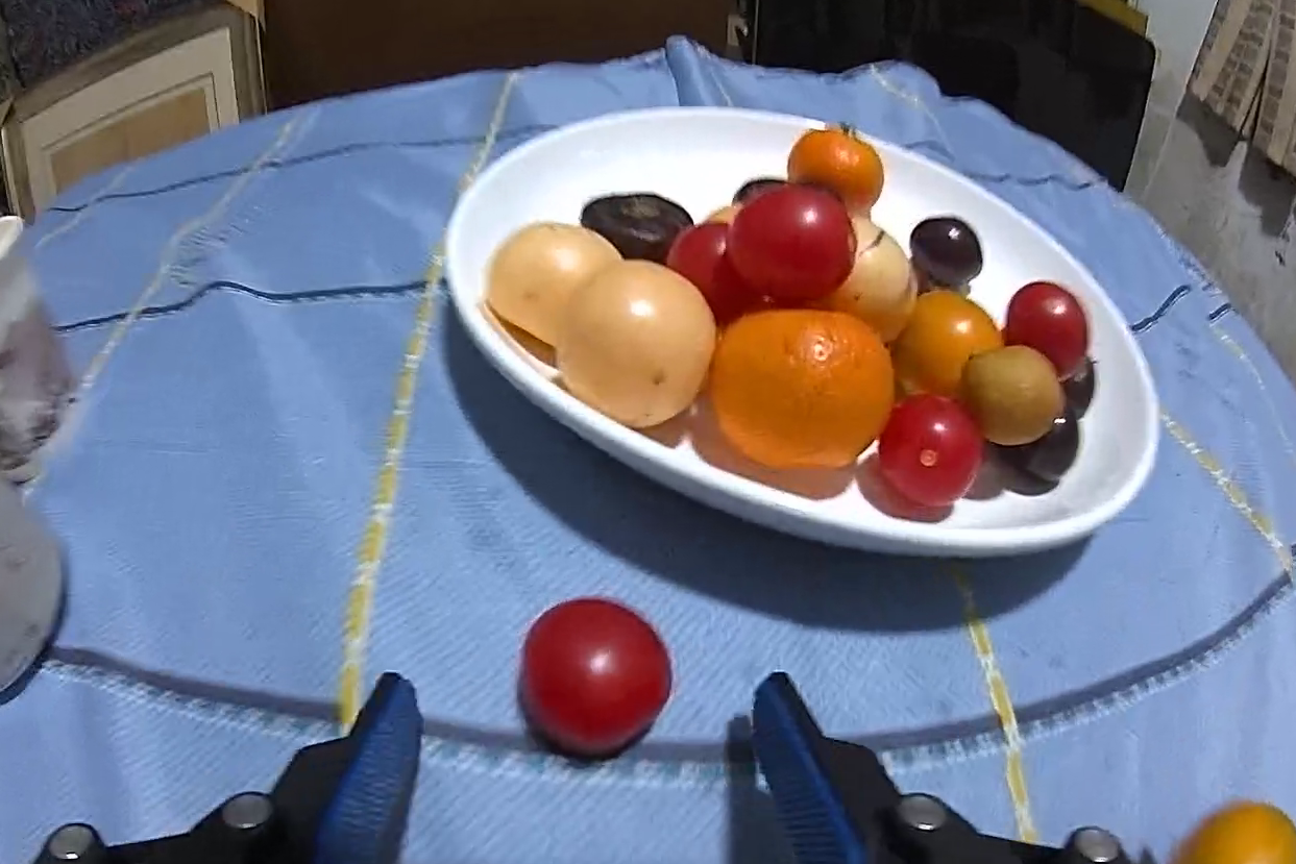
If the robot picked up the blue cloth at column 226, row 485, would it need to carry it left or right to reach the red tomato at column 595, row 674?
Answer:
Right.
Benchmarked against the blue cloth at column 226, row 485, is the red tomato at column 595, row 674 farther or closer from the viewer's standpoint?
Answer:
Closer.
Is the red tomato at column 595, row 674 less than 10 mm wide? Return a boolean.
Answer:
False
